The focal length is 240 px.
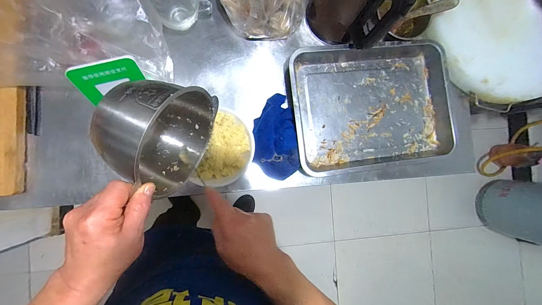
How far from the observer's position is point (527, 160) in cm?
149.4

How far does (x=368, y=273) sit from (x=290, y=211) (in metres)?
1.011

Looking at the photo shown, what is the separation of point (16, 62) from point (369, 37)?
71.4cm

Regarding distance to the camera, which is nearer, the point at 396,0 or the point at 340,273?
the point at 396,0

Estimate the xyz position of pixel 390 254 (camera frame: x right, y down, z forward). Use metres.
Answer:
(0.861, 0.733, 1.735)

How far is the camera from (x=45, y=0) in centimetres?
41.9

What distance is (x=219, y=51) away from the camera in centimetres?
57.0

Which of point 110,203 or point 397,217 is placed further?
point 397,217

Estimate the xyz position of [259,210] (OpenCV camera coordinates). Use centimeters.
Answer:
(-7.2, 37.8, 155.8)

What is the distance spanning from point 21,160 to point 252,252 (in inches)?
21.05

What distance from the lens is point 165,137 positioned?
0.441m

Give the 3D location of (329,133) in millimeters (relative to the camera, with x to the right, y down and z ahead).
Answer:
(143, -46, 588)

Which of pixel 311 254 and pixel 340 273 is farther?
pixel 340 273

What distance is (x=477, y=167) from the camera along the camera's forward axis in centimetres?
173.1

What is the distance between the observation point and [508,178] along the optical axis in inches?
63.64

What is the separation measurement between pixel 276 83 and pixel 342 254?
6.167 feet

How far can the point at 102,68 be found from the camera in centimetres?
41.0

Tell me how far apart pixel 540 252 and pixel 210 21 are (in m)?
2.821

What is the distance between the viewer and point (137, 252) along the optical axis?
0.291m

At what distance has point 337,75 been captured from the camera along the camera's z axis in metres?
0.603

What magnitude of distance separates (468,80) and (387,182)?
116.0 centimetres

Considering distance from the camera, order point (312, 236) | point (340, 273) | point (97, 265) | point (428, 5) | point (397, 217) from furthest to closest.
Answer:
1. point (340, 273)
2. point (397, 217)
3. point (312, 236)
4. point (428, 5)
5. point (97, 265)

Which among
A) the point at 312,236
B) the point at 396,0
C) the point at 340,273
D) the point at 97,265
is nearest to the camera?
the point at 97,265
